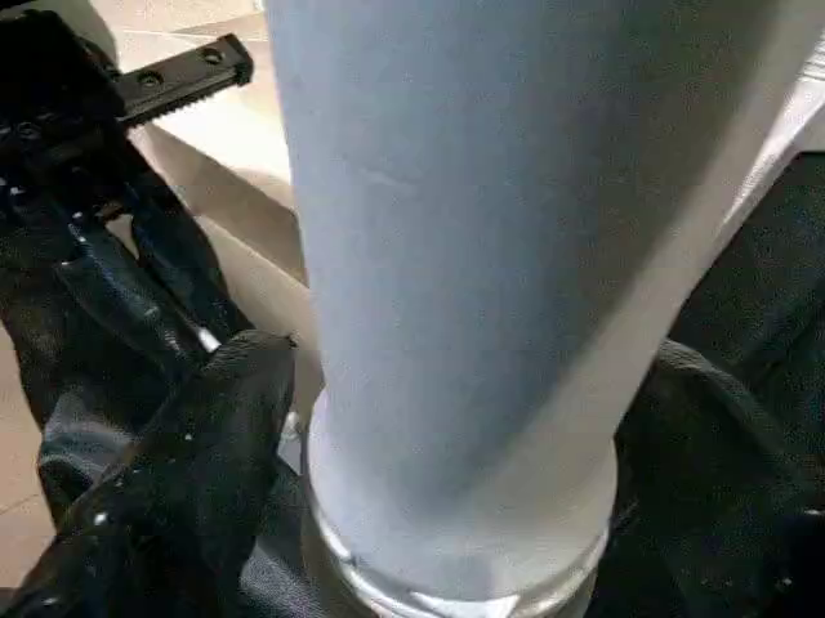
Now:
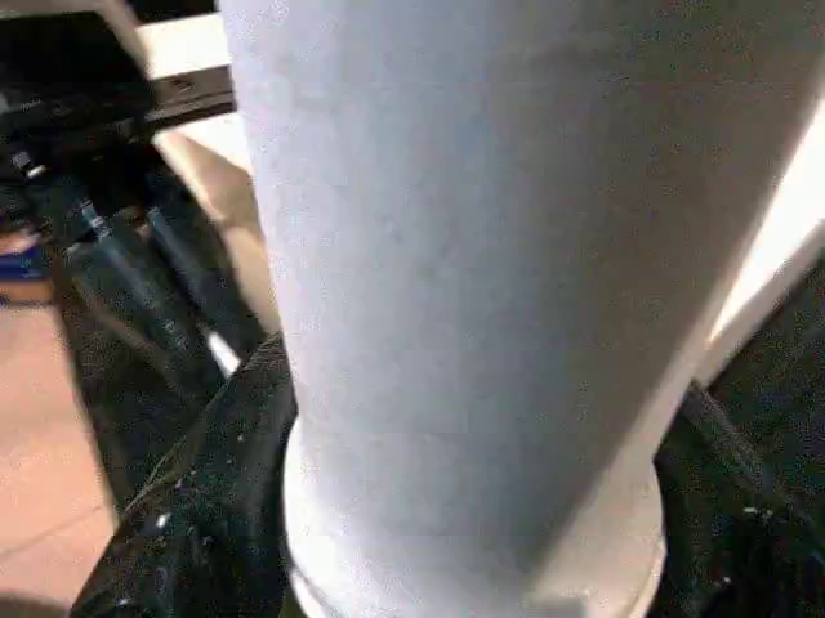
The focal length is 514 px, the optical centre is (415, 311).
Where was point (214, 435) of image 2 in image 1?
on the gripper
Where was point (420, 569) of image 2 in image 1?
out of view
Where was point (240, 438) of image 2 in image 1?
on the gripper
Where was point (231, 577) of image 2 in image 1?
on the gripper
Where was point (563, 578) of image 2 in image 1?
out of view
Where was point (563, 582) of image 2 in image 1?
out of view
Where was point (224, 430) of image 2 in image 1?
on the gripper
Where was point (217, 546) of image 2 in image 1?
on the gripper
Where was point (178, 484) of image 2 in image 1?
on the gripper
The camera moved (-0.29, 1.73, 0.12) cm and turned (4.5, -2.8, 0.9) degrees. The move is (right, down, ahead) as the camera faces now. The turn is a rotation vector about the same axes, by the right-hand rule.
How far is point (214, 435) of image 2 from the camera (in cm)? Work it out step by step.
Same point in image 1: it moves with the camera, so can't triangulate
Depth ≈ 7.3 cm
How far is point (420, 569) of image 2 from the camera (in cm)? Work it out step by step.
Same point in image 1: out of view, so can't triangulate
Depth ≈ 7.0 cm
